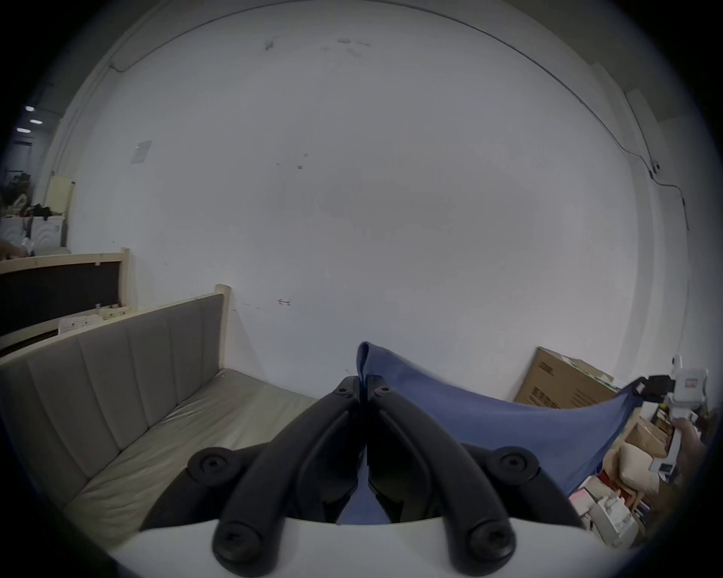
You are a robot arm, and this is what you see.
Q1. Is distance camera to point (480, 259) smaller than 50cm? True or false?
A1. false

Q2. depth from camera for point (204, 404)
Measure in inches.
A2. 22.3in

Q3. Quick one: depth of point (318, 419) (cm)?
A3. 6.8cm

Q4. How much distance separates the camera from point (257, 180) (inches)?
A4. 29.7in

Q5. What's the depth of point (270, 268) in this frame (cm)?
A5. 80.7cm

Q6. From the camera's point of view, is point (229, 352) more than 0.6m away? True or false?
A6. true

